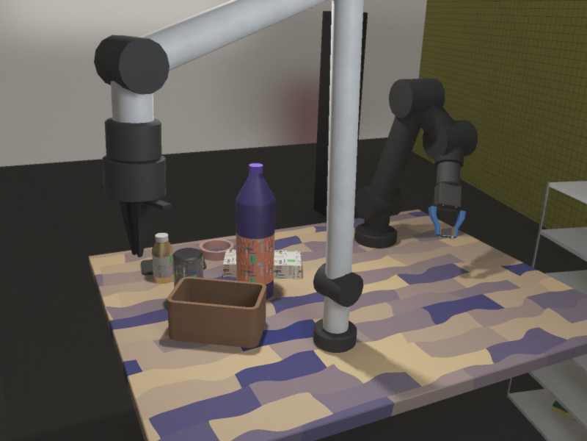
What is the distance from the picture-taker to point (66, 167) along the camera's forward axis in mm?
5182

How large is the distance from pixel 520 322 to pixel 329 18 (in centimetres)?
295.9

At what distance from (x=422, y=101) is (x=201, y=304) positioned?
0.722 meters

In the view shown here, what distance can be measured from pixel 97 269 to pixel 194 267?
349 millimetres

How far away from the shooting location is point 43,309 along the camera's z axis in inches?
109.94

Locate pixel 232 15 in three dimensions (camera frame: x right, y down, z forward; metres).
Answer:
(-0.082, -0.275, 0.762)

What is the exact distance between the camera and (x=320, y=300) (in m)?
1.318

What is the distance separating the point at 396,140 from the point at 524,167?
3216 millimetres

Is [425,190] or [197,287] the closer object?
[197,287]

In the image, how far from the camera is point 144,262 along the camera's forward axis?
4.788 feet

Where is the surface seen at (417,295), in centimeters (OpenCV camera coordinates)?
(29.8, 18.0, 135.4)

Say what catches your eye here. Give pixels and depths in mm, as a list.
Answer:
- bin [217,317]: 1109 mm

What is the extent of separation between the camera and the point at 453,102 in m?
5.320

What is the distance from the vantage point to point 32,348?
2483 millimetres

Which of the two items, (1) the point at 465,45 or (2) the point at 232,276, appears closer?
(2) the point at 232,276

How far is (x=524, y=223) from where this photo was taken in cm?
417.1

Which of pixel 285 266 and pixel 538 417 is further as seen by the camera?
pixel 538 417

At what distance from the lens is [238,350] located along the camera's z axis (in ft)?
3.660
